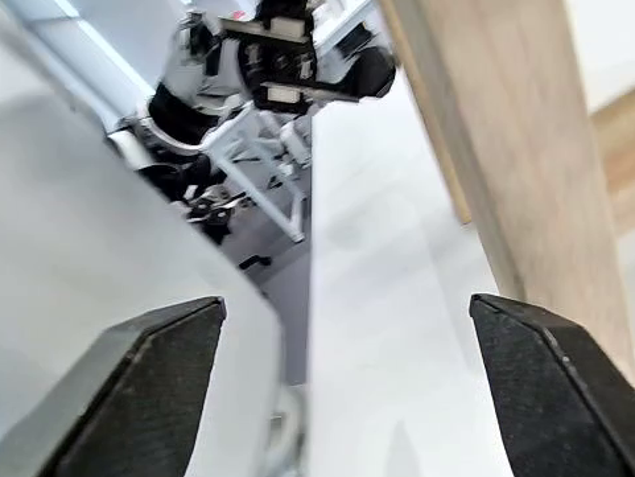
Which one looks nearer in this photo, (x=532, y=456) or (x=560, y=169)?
(x=532, y=456)

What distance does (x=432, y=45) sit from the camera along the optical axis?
0.092 m

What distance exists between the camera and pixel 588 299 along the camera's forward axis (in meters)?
0.130

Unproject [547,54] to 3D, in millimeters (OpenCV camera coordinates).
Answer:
(51, -40, 91)

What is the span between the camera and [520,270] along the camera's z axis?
0.386ft

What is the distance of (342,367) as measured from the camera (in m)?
0.280

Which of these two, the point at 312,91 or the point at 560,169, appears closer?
the point at 560,169

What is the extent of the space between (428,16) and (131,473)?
10.1 centimetres

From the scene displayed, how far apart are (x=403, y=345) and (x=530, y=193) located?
169 mm

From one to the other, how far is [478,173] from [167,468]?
0.098 metres

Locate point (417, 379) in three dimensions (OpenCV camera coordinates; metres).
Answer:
(0.060, 0.084, 0.227)

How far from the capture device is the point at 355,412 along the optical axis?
0.795 feet

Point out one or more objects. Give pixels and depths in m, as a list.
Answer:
- white tabletop [390, 383]: 0.239 m
- pale wooden stool leg [495, 120]: 0.098 m

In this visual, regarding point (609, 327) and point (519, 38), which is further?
point (609, 327)

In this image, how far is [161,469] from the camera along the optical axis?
0.230 ft

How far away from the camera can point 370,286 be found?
12.72 inches

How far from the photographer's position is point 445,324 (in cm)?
24.6

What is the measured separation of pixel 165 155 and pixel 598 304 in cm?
42.9
